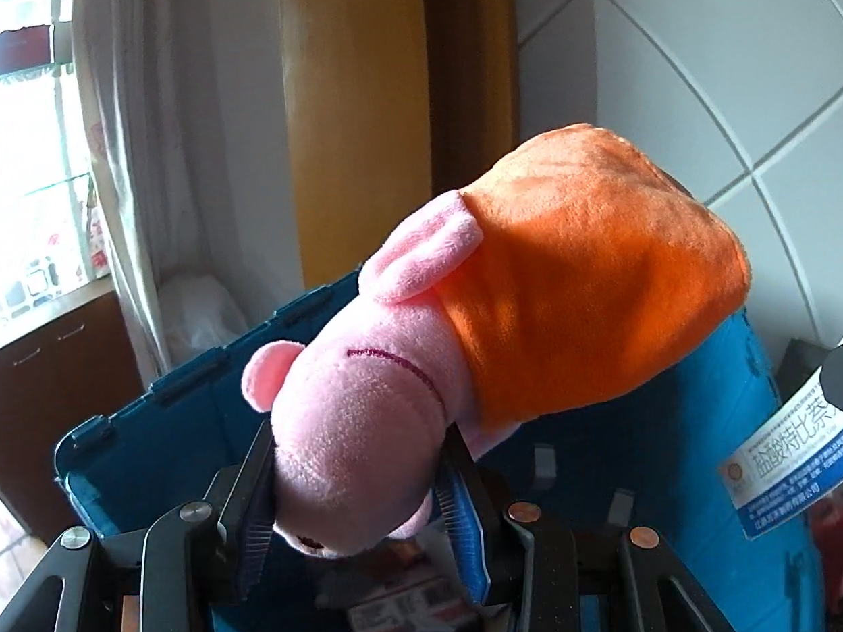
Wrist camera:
Grasp planning: width of the pink pig plush at column 547, row 286 in centimetres? Roughly is fine. -> About 7 cm.
Estimate the true distance between the pink pig plush at column 547, row 286 and the blue crate at column 656, row 441. [centimetres] Roughly is fine. -> About 52 cm.
Need the closer of the pink pig plush at column 547, row 286 and the blue crate to the camera. -> The pink pig plush.
